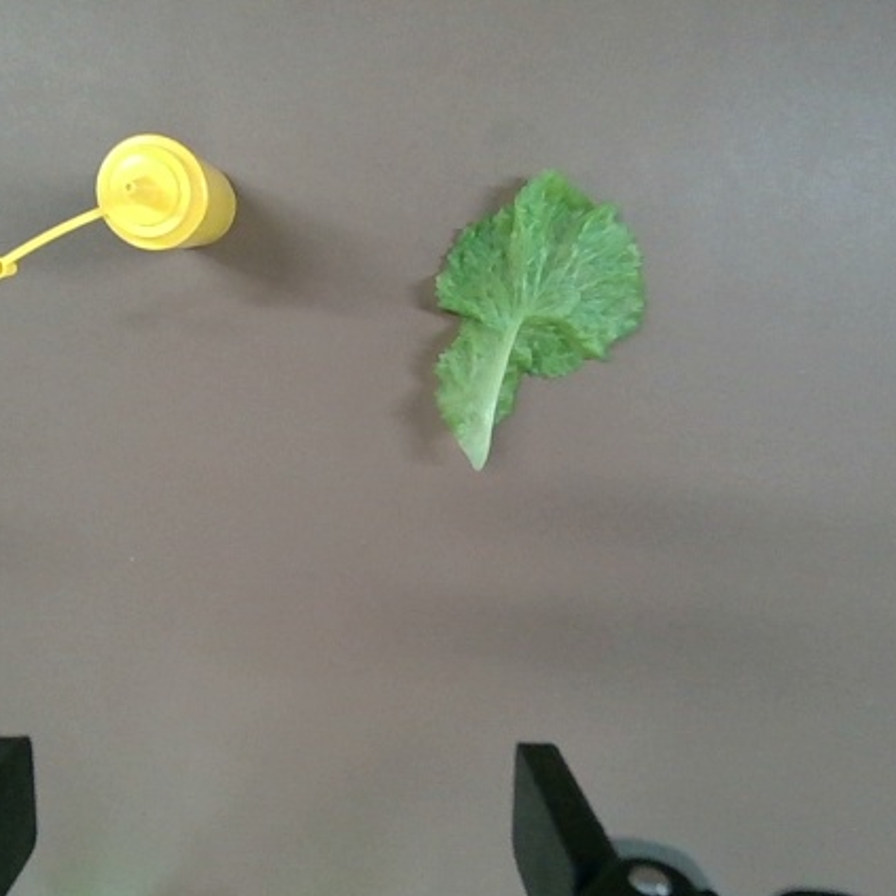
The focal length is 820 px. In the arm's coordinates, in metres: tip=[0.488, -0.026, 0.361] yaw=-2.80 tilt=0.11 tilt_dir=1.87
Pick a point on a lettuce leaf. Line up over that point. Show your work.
Lettuce leaf: pixel (539, 280)
Going straight down, the gripper lands at: (315, 425)
Error right in the image ≈ 0.133 m
Error up in the image ≈ 0.090 m
Image right, in the arm's axes = (cos(yaw), sin(yaw)) = (cos(-2.80), sin(-2.80)) = (-0.942, -0.335)
Image up, in the arm's axes = (-sin(yaw), cos(yaw)) = (0.335, -0.942)
Move = error right · image right + error up · image up = 0.133 · (-0.942, -0.335) + 0.090 · (0.335, -0.942) = (-0.095, -0.129) m
Goal = tip + move = (0.488, -0.026) + (-0.095, -0.129) = (0.393, -0.155) m
Distance to move = √((-0.095)² + (-0.129)²) = 0.160 m
Lined up to begin with (within 0.02 m)? 0.160 ≥ 0.02, so no
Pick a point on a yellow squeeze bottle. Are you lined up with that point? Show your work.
Yellow squeeze bottle: pixel (164, 200)
Going straight down, the gripper lands at: (315, 425)
Error right in the image ≈ -0.058 m
Error up in the image ≈ 0.126 m
Image right, in the arm's axes = (cos(yaw), sin(yaw)) = (cos(-2.80), sin(-2.80)) = (-0.942, -0.335)
Image up, in the arm's axes = (-sin(yaw), cos(yaw)) = (0.335, -0.942)
Move = error right · image right + error up · image up = -0.058 · (-0.942, -0.335) + 0.126 · (0.335, -0.942) = (0.097, -0.099) m
Goal = tip + move = (0.488, -0.026) + (0.097, -0.099) = (0.585, -0.125) m
Distance to move = √(0.097² + (-0.099)²) = 0.139 m
Lined up (within 0.02 m)? 0.139 ≥ 0.02, so no
